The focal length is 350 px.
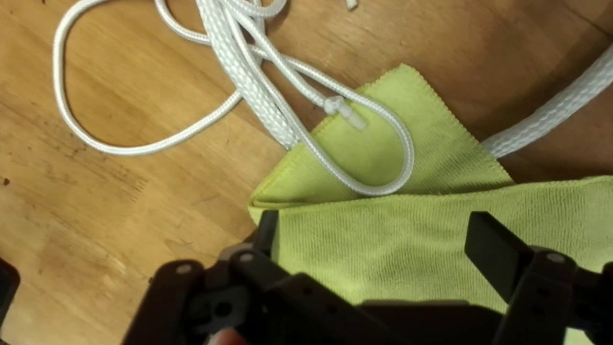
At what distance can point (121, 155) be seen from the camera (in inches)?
10.18

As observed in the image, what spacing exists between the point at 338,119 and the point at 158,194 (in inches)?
5.76

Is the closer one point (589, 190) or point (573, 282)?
point (573, 282)

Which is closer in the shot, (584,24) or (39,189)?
(584,24)

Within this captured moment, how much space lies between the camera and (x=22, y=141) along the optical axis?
0.270m

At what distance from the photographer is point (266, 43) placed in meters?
0.211

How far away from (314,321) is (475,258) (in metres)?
0.100

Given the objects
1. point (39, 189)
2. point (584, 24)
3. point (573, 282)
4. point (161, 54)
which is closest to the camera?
point (573, 282)

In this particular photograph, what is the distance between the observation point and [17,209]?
286 millimetres

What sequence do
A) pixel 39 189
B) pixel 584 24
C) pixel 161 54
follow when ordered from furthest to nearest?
pixel 39 189
pixel 161 54
pixel 584 24

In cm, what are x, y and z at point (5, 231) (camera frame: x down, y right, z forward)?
(4.7, -25.2, 29.4)

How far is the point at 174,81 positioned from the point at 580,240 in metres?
0.267

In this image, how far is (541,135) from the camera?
0.200 m

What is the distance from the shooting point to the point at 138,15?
23.2 cm

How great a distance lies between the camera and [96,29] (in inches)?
9.41

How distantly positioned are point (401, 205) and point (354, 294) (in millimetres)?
65

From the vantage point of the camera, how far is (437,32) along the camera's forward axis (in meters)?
0.204

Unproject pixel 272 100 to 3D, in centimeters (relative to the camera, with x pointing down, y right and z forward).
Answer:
(-4.6, -2.2, 21.9)

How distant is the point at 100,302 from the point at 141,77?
7.55 inches

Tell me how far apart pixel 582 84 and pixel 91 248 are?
0.351 meters

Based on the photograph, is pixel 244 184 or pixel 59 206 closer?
pixel 244 184

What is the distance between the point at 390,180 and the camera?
21.4 cm

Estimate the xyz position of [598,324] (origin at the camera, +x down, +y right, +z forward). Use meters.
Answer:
(0.048, 0.092, 0.112)
